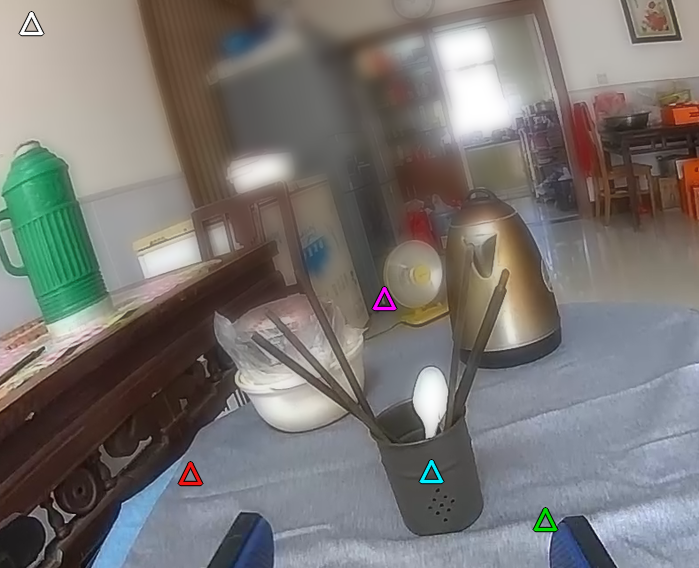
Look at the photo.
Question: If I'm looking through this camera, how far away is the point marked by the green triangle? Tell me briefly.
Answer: Approximately 15.6 inches.

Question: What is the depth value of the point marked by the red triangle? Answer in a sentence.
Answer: Its depth is about 26.3 inches.

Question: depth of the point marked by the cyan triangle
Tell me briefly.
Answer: Depth: 16.0 inches.

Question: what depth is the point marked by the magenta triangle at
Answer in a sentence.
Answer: The point marked by the magenta triangle sits about 129.1 inches away.

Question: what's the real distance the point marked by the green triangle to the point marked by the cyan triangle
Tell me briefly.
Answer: roughly 4.2 inches

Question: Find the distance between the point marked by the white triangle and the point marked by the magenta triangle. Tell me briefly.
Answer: Just about 96.5 inches.

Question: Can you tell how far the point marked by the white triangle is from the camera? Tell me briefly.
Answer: Close to 70.6 inches.

